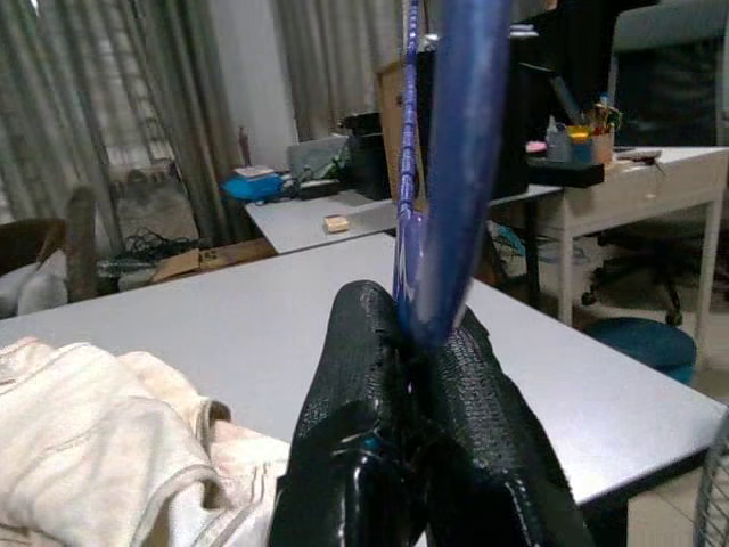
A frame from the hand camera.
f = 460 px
Q1. Which of the two, the point at (644, 211) or the point at (83, 361), is further from the camera?
(A) the point at (83, 361)
(B) the point at (644, 211)
A1. (B) the point at (644, 211)

